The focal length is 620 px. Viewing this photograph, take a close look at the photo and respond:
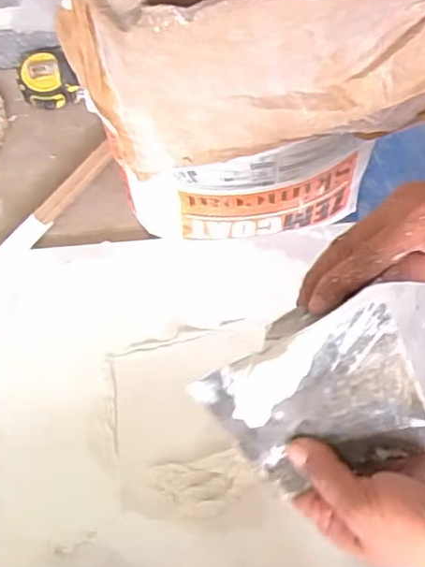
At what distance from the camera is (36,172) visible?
0.73m

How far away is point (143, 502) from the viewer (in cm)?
59.4

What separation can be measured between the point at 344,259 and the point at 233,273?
0.28m

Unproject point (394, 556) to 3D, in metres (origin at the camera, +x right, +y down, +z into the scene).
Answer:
(0.100, 0.151, 0.351)

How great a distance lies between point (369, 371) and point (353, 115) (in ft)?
0.67

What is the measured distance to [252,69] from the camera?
43.6 cm

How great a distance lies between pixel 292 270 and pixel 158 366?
185mm

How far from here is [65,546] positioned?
58.0cm

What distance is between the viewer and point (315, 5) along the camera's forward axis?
1.298 ft

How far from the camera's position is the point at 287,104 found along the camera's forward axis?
460mm

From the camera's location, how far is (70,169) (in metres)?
0.74

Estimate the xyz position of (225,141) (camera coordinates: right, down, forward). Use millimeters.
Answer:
(10, -114, 503)

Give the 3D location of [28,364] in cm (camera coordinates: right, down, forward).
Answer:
(-19.4, 8.5, 64.5)

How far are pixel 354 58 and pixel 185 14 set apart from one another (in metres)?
0.12

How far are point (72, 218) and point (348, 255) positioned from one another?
0.39 meters

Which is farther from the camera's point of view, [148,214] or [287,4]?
[148,214]

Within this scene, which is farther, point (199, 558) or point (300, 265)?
point (300, 265)

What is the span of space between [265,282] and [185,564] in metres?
0.30

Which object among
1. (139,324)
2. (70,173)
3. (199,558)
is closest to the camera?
(199,558)

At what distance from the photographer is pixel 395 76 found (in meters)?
0.45

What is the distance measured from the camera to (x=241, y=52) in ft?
1.38

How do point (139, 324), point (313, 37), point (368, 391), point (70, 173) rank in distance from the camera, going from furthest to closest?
point (70, 173) > point (139, 324) > point (313, 37) > point (368, 391)

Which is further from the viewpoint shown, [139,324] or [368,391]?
[139,324]
